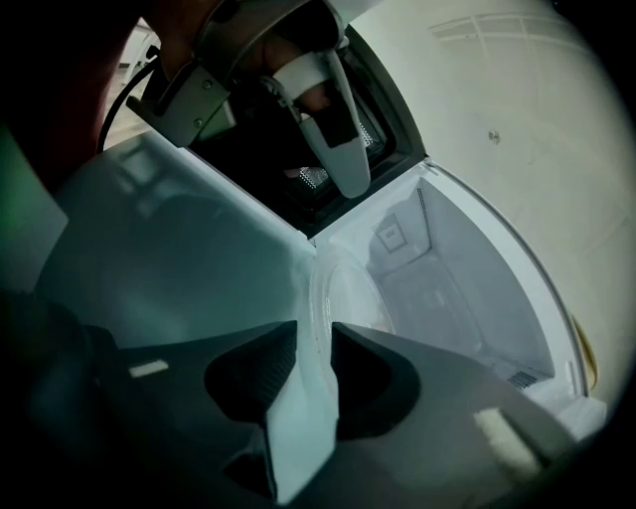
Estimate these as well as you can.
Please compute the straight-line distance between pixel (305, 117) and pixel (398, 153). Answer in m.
0.175 metres

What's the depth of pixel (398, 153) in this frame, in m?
0.174 metres

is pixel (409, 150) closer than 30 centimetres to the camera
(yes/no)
yes

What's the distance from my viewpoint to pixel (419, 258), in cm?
37.0 centimetres

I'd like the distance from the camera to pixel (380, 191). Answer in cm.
21.6 centimetres

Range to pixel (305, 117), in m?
0.067 metres

